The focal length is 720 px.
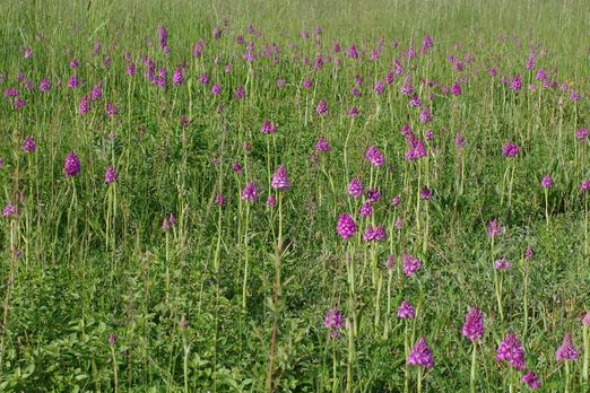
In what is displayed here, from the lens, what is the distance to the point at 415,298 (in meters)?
2.70

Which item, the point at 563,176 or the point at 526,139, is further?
the point at 526,139

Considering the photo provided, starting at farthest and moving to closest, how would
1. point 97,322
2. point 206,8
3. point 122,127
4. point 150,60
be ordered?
point 206,8 > point 150,60 > point 122,127 > point 97,322

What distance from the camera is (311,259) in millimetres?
3109

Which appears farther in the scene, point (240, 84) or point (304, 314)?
point (240, 84)

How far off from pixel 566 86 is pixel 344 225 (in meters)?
4.20

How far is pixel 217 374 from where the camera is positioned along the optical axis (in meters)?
2.01

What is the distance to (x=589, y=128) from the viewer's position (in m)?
4.73

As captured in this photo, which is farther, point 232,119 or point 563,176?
point 232,119

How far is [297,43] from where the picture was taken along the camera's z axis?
7.28m

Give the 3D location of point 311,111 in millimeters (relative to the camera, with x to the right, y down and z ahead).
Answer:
(112, -586, 4982)

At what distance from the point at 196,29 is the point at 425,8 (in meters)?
3.30

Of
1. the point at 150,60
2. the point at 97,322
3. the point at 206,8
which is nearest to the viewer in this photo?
the point at 97,322

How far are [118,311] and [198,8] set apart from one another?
5.81 metres

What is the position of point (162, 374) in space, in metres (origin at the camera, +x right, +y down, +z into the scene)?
(-0.37, 0.49, 1.98)

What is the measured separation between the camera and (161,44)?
5599 millimetres

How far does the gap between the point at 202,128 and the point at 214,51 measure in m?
2.13

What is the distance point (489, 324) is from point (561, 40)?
20.8 ft

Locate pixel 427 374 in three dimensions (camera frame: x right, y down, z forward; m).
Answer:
(0.36, 0.48, 1.93)

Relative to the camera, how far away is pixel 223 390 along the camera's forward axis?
206 centimetres

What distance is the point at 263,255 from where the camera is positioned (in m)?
3.05

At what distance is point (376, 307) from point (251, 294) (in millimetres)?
611

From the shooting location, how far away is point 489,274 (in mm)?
2861
